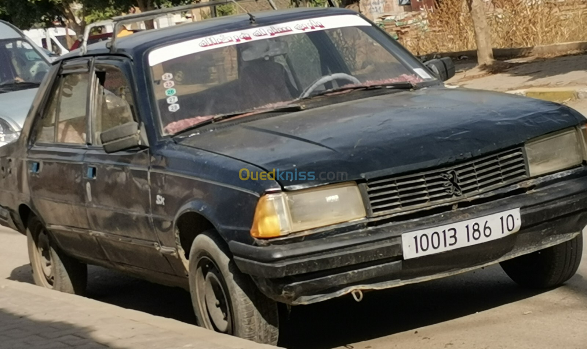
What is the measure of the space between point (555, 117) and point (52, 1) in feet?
144

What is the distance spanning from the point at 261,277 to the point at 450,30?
19.9m

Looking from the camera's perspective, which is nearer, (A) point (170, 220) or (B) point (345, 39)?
(A) point (170, 220)

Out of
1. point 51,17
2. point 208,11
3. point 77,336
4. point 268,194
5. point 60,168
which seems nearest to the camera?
point 268,194

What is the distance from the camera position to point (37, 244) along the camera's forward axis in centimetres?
746

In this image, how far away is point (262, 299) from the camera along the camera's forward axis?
4879mm

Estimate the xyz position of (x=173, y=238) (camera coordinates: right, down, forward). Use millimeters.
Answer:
(-614, 327, 5336)

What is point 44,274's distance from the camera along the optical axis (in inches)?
296

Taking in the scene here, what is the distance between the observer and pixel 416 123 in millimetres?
5055

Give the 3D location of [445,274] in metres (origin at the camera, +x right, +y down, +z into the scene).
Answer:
(0.71, 0.47, 4.86)

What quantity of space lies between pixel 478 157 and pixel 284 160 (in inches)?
36.0

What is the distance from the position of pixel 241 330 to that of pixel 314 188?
30.4 inches

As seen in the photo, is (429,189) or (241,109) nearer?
(429,189)

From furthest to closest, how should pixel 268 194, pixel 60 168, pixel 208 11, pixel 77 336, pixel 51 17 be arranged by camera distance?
pixel 51 17, pixel 208 11, pixel 60 168, pixel 77 336, pixel 268 194

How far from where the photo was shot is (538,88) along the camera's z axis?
578 inches

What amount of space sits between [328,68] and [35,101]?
2.42m

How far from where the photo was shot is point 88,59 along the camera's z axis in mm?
6566

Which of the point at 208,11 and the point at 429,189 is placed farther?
the point at 208,11

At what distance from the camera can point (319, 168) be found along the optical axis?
15.2ft

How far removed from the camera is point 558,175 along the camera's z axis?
514cm

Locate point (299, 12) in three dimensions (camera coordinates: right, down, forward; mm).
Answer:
(37, -996, 6434)

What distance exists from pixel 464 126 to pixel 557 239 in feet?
2.48

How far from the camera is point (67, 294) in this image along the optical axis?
678 centimetres
